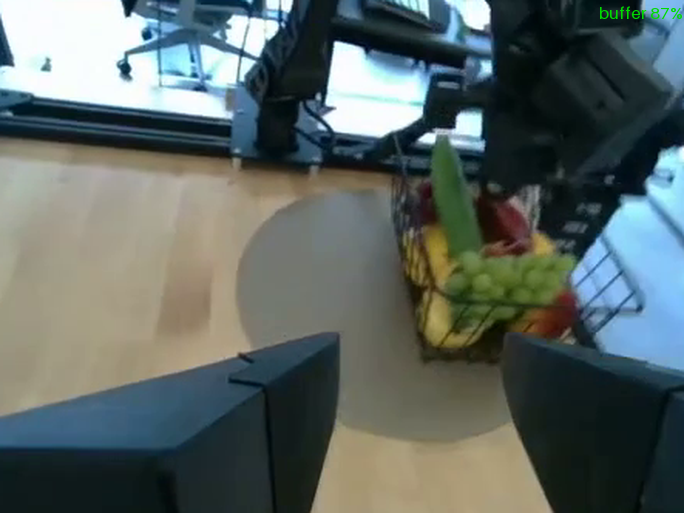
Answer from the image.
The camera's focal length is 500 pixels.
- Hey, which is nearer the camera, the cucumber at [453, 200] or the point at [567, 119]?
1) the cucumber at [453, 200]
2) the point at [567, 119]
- 2) the point at [567, 119]
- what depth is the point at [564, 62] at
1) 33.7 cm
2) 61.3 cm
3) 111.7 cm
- 1) 33.7 cm
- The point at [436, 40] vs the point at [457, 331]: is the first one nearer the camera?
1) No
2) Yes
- 1) No
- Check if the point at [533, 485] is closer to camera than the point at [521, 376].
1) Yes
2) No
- 2) No
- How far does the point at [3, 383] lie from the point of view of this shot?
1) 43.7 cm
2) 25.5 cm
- 1) 43.7 cm
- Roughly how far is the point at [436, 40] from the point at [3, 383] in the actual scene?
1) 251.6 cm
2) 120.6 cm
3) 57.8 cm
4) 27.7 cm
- 3) 57.8 cm
